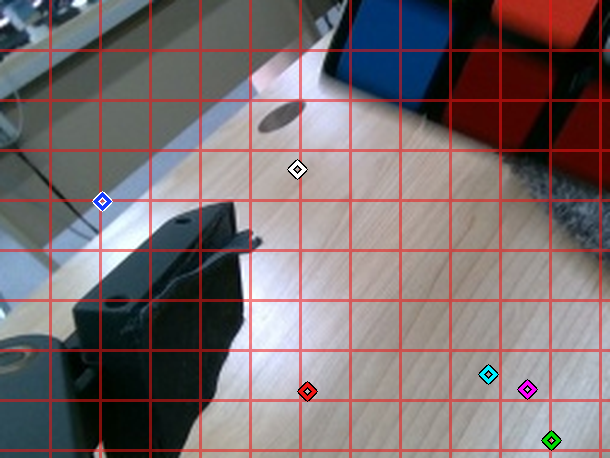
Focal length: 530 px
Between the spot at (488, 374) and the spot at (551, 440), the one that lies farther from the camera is the spot at (488, 374).
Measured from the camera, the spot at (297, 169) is 39 cm away.
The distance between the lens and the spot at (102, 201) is 160 cm.
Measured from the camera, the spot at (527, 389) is 18 cm away.
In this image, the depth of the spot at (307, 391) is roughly 23 cm.
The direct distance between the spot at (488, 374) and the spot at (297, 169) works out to 23 cm.
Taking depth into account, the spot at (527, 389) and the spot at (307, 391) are 9 cm apart.
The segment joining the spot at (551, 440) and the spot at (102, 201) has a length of 159 cm.
